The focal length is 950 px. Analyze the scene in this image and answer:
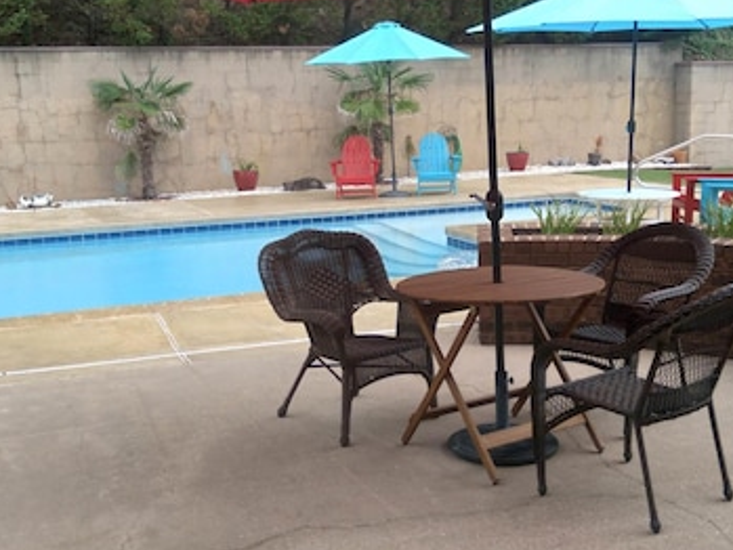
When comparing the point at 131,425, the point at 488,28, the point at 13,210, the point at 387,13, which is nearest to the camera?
the point at 488,28

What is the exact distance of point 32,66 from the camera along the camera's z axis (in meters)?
12.9

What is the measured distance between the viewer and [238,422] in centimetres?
428

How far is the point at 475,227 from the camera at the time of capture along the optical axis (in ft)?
31.3

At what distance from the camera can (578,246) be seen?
5398 mm

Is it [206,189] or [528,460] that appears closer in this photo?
[528,460]

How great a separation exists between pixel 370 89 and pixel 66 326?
876cm

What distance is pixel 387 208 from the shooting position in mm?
12022

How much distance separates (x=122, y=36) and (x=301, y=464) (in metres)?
11.6

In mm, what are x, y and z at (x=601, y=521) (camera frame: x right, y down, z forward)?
(779, 816, 3140)

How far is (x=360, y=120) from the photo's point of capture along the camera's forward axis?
14.4 meters

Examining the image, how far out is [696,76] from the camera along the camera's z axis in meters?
16.1

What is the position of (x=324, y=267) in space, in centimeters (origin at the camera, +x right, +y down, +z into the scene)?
(-19, -3, 432)

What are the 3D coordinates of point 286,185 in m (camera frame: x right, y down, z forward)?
(-1.18, -1.33, 14.23)

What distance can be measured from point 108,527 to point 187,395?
1.47 m

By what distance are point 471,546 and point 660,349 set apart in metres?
0.86

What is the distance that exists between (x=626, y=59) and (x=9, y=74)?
383 inches

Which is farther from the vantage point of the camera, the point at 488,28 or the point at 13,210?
the point at 13,210

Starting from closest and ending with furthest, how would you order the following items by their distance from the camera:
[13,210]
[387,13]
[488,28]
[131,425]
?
[488,28] < [131,425] < [13,210] < [387,13]

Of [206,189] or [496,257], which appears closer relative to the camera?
[496,257]

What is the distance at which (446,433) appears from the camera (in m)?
4.06

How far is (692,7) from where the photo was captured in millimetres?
6906

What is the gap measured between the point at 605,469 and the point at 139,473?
5.89ft
